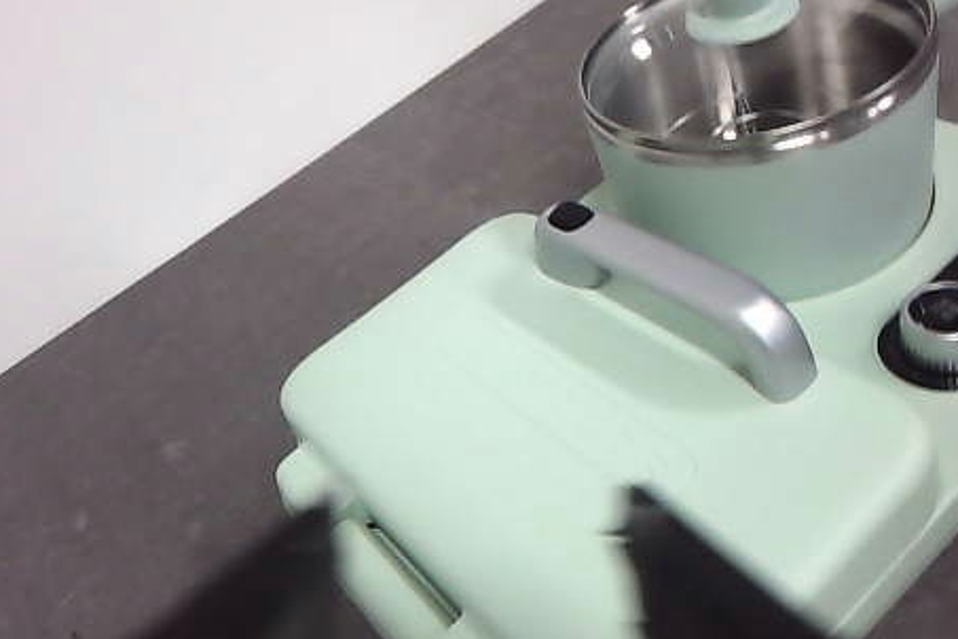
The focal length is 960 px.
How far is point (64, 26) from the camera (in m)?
0.65
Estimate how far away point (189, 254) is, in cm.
74.6
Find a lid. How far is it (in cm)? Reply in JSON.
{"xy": [764, 58], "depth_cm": 44.9}
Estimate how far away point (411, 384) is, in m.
0.43
